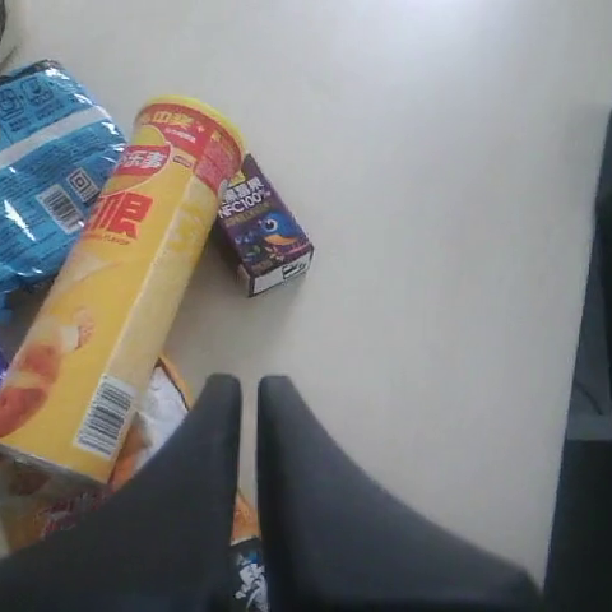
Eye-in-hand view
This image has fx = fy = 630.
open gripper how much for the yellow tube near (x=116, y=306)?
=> 62 millimeters
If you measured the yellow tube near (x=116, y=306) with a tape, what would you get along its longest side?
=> 208 millimeters
